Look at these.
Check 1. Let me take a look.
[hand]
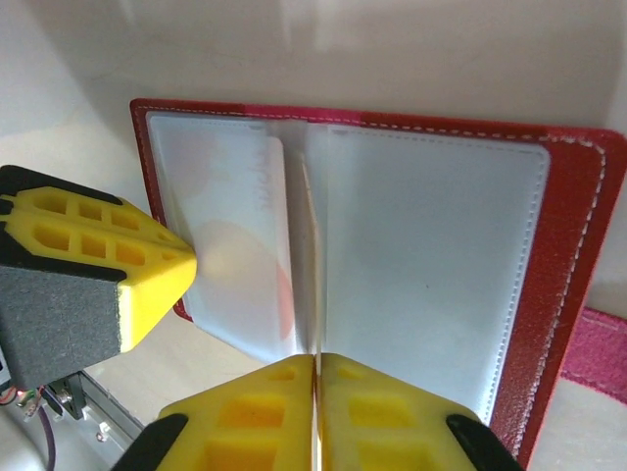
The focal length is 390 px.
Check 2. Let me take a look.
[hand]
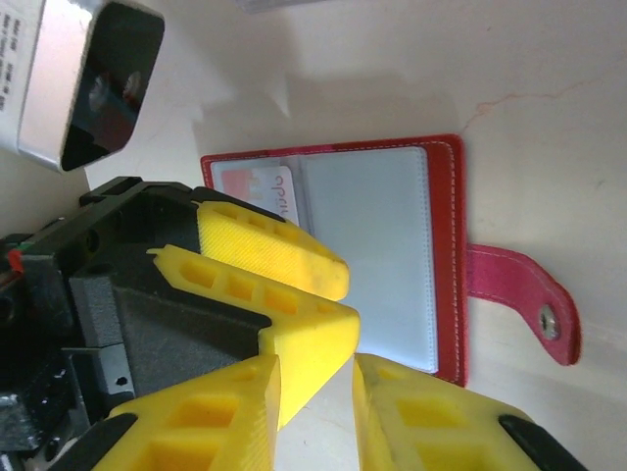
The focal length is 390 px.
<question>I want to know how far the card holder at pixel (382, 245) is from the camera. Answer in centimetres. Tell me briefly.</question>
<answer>Around 16.2 cm.</answer>
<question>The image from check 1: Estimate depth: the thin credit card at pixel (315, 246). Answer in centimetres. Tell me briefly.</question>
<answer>Somewhere near 12.5 cm.</answer>
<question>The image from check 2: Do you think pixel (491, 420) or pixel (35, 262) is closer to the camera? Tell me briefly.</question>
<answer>Pixel (491, 420), it seems.</answer>
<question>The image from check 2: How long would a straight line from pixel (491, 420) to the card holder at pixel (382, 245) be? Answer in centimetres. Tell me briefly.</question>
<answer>Somewhere around 10.3 cm.</answer>
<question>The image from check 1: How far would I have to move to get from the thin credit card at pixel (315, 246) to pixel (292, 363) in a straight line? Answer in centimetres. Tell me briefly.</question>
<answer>Roughly 4.8 cm in a straight line.</answer>
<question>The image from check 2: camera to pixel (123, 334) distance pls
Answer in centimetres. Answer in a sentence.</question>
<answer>It's about 9.4 cm away.</answer>
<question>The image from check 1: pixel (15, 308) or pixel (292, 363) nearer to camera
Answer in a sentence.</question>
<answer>That's pixel (292, 363).</answer>
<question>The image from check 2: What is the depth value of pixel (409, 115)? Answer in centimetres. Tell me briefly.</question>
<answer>Approximately 14.5 cm.</answer>
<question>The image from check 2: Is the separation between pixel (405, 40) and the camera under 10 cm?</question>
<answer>No</answer>
